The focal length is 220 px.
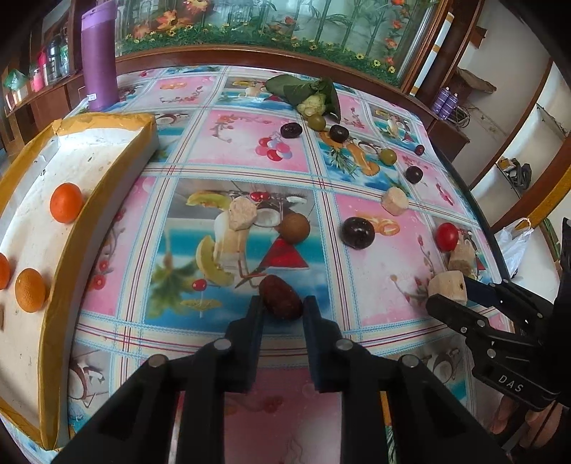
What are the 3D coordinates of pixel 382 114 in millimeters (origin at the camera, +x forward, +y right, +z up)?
(370, 215, 281)

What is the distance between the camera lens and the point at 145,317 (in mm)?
113

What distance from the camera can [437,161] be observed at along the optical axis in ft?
1.19

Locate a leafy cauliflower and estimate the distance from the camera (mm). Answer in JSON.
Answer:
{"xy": [314, 96], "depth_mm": 266}

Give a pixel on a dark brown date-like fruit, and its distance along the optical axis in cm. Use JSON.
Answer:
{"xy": [280, 298], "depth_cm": 12.1}

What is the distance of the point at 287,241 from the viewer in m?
0.16

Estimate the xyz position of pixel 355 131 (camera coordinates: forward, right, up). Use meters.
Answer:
(0.310, 0.120, 0.187)

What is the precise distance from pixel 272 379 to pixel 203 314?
0.189 feet

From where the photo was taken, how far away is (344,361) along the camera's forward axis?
6.8 cm

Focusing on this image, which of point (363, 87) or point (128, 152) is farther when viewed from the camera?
point (363, 87)

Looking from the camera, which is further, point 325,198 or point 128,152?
point 325,198

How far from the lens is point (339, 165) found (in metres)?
0.24

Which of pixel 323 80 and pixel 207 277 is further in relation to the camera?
pixel 323 80

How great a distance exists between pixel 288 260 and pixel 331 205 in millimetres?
74

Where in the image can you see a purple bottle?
(99, 54)

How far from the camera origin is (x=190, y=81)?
0.30 metres

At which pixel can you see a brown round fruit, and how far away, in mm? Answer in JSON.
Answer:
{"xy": [294, 228], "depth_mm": 151}

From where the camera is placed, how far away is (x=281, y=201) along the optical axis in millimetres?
184

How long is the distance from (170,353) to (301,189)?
17.1 centimetres

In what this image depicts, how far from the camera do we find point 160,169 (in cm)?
17.6

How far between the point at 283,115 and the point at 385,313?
0.28 m
